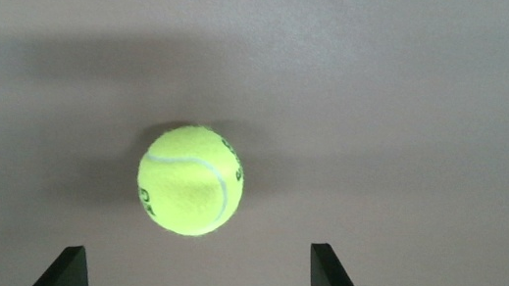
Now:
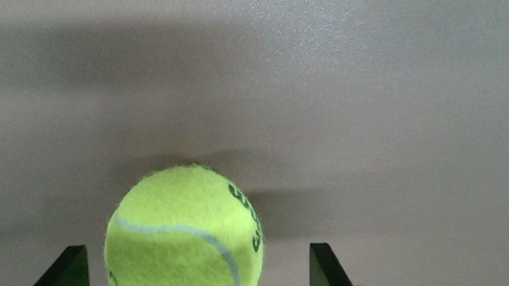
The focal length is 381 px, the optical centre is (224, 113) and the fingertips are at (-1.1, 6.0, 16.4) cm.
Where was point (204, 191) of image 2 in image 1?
[206, 139]
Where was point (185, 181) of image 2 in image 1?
[194, 133]
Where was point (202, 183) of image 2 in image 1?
[205, 135]
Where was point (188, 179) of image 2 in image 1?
[196, 132]
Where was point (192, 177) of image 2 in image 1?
[199, 132]
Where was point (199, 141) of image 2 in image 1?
[200, 113]
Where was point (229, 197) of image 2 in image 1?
[222, 145]
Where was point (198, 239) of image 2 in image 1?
[202, 166]
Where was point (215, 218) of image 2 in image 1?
[213, 155]
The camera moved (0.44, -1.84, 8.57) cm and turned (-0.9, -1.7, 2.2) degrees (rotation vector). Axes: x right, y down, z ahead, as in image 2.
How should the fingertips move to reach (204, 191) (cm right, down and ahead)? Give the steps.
Match in image 1: (206, 139)
Lens distortion: small
With the camera's turn undone = (206, 139) rotated by (0.9, 1.7, -2.2) degrees = (218, 133)
Parallax in y = 133 - 191 = -58 px
Pixels from centre = 133 - 113 = 20 px
Depth = (focal length * move down - pixels from centre * move ahead) / parallax = (381 * (-1.84) - 20 * 8.57) / (-58) = (-701.04 - 171.4) / (-58) = -872.44 / (-58) = 15.0 cm
Right of the camera = (x - centre x) * depth / focal length = (204 - 224) * 15.0 / 381 = -0.8 cm
Down from the camera = (y - centre y) * depth / focal length = (191 - 113) * 15.0 / 381 = 3.1 cm
From the fingertips = (right, down, depth) - fingertips = (-0.8, 3.1, 15.0) - (-1.1, 6.0, 16.4) = (0.3, -2.9, -1.4) cm
Between the fingers? no
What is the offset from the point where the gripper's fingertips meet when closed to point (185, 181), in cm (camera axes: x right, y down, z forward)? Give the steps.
Match in image 1: (194, 133)
Lens distortion: small
With the camera's turn undone = (194, 133) rotated by (0.9, 1.7, -2.2) degrees = (206, 128)
Parallax in y = 128 - 181 = -53 px
Pixels from centre = 128 - 113 = 15 px
Depth = (focal length * move down - pixels from centre * move ahead) / parallax = (381 * (-1.84) - 15 * 8.57) / (-53) = (-701.04 - 128.55) / (-53) = -829.59 / (-53) = 15.7 cm
Right of the camera = (x - centre x) * depth / focal length = (185 - 224) * 15.7 / 381 = -1.6 cm
Down from the camera = (y - centre y) * depth / focal length = (181 - 113) * 15.7 / 381 = 2.8 cm
From the fingertips = (right, down, depth) - fingertips = (-1.6, 2.8, 15.7) - (-1.1, 6.0, 16.4) = (-0.5, -3.2, -0.7) cm
Between the fingers? no
